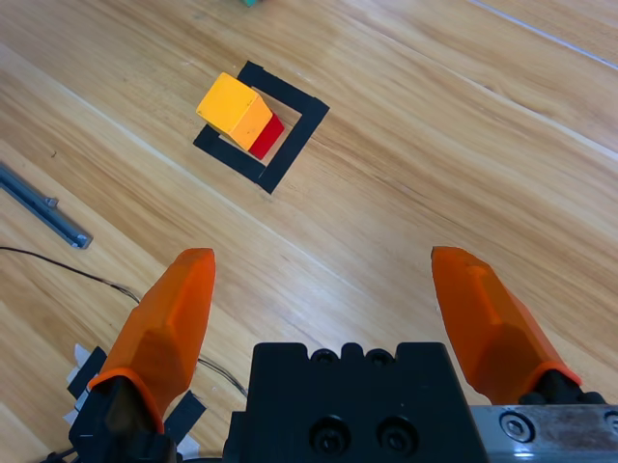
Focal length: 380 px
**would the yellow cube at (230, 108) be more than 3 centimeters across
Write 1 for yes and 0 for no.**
1

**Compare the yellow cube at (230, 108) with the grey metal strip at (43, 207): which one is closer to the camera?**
yellow cube

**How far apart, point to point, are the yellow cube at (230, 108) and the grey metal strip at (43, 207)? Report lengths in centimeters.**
25

